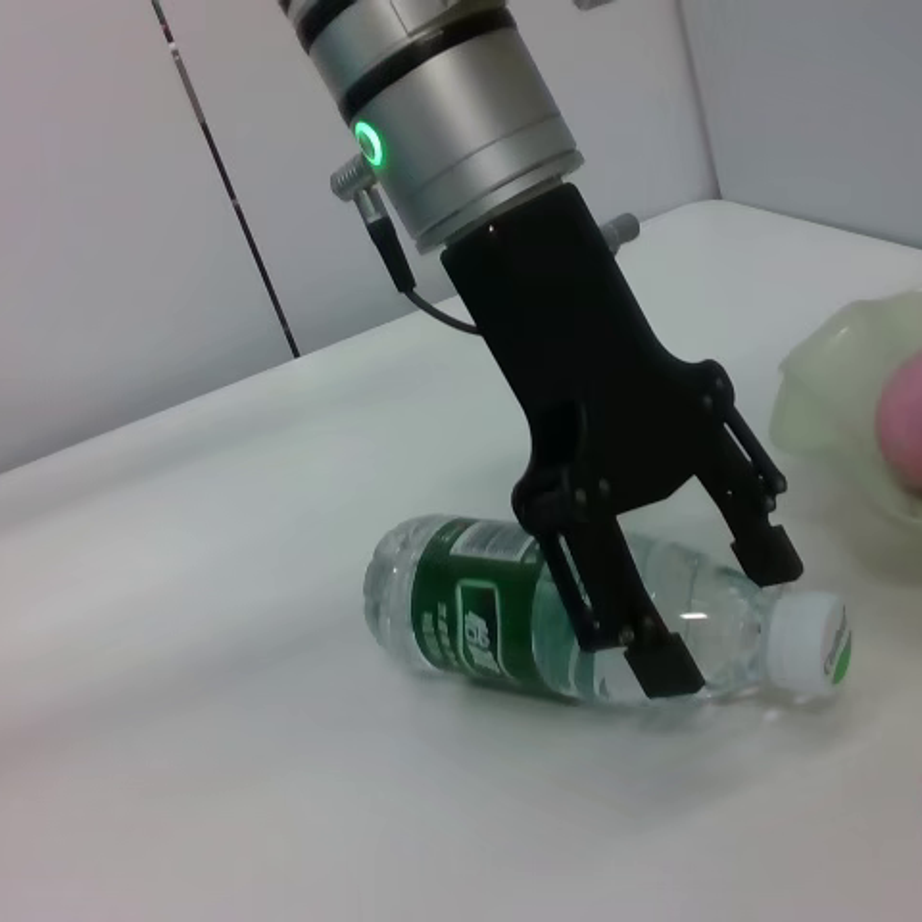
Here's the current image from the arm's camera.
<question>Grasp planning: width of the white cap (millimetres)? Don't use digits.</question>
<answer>Twenty-six millimetres</answer>
